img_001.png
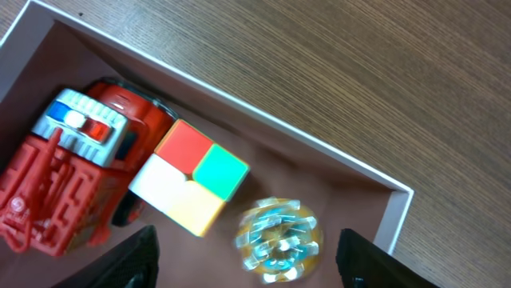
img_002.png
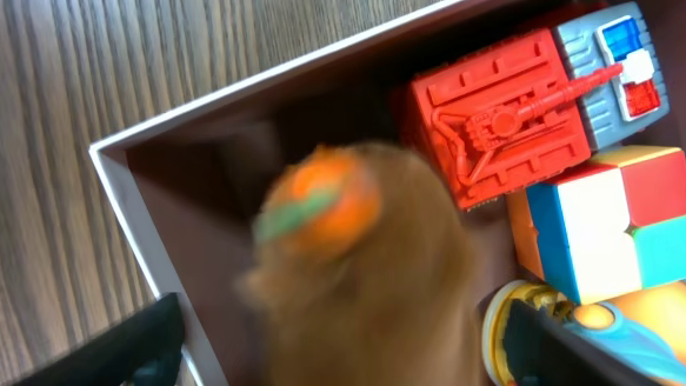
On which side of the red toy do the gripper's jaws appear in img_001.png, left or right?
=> right
